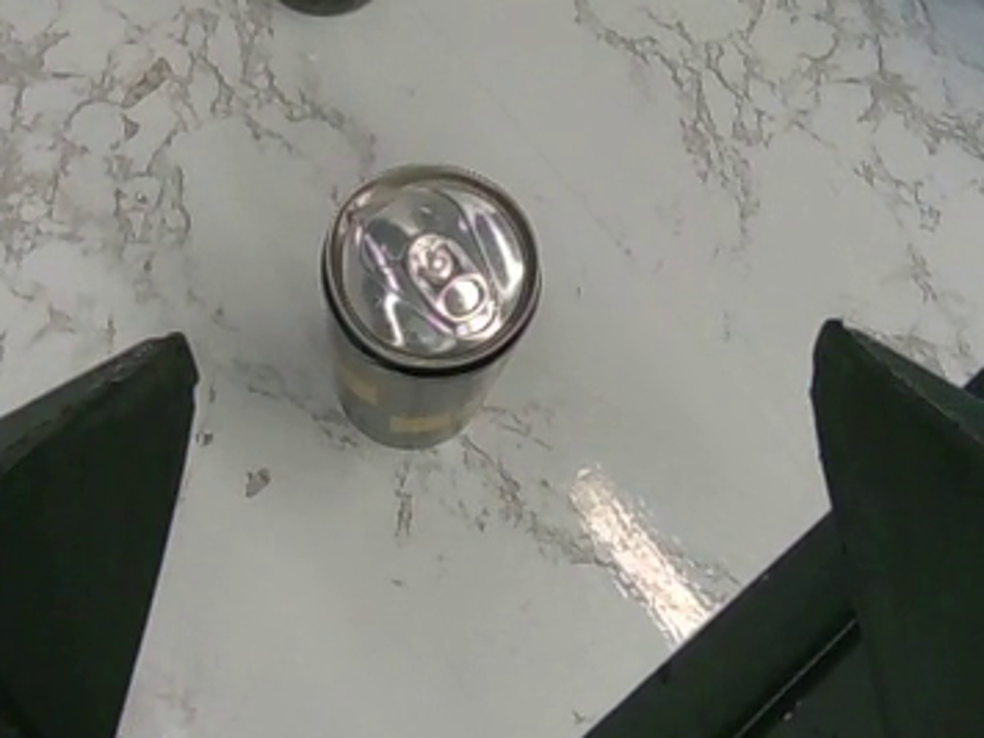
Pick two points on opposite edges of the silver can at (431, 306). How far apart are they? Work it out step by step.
Actual span ≈ 5.2 cm
Endpoints: (327, 306), (534, 306)
Apparent span = 534 − 327 = 207 px
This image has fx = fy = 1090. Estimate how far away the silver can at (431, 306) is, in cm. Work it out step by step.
Depth = focal length × actual span / apparent span = 1090 × 5.2 / 207 = 27.4 cm
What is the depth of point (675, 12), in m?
0.49
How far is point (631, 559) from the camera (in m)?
0.40
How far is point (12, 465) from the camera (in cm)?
9.7
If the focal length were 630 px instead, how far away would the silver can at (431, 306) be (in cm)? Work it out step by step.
Depth = focal length × actual span / apparent span = 630 × 5.2 / 207 = 15.8 cm
